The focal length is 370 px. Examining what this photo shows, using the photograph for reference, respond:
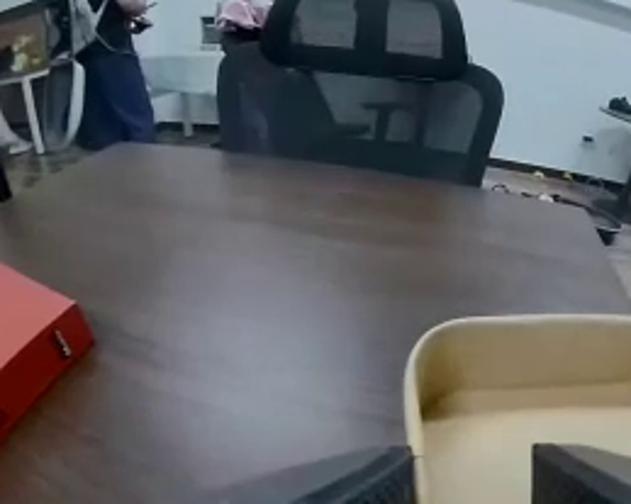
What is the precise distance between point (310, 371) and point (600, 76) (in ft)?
9.349

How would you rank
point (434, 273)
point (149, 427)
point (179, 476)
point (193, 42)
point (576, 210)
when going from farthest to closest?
point (193, 42) → point (576, 210) → point (434, 273) → point (149, 427) → point (179, 476)

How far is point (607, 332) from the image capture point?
131mm

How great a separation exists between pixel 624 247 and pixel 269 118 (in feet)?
6.964

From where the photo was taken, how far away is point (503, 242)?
356 mm

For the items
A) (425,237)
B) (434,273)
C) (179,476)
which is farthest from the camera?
(425,237)

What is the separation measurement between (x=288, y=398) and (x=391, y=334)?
84 mm

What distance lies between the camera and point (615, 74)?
5.999 feet

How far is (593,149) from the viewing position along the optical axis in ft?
7.073

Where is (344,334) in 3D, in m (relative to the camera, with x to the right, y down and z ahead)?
(0.019, 0.059, 0.263)

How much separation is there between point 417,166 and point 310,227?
328mm

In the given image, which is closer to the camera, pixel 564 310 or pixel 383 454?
pixel 383 454

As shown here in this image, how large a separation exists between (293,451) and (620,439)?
0.551 ft

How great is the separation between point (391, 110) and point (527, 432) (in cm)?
59.9

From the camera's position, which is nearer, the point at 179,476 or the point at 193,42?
the point at 179,476

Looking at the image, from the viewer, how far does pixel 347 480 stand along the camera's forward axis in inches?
3.28

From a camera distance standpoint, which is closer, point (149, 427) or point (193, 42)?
point (149, 427)

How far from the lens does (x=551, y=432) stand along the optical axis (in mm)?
129

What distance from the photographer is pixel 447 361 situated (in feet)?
0.481

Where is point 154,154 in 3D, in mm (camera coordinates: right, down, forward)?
(-271, -157, 634)

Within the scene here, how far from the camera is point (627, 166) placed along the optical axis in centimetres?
208.1

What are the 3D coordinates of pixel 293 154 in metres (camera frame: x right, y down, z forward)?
(-0.043, -0.171, 0.669)

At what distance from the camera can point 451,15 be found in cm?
54.2
